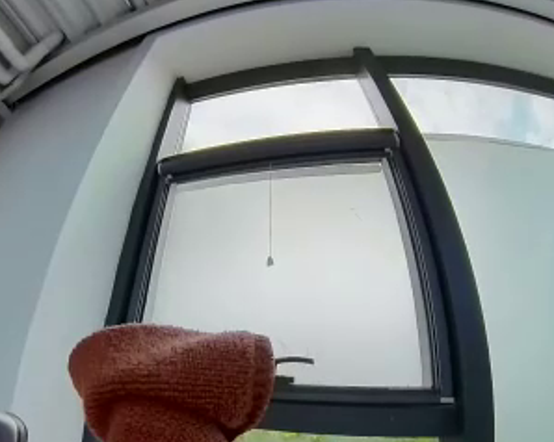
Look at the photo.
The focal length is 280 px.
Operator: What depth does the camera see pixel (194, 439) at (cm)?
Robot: 5.9
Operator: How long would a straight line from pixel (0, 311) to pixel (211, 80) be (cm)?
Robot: 155.1
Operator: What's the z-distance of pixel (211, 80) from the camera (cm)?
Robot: 160.1
